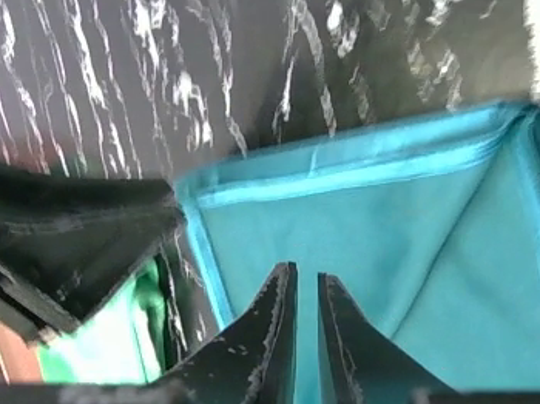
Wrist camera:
Q: if the hand moves 5 centimetres straight ahead, does it still fall short of the cloth at pixel (437,213)
A: Yes
Q: Identify whether the cloth at pixel (437,213) is left or right of the gripper in the image.
A: Right
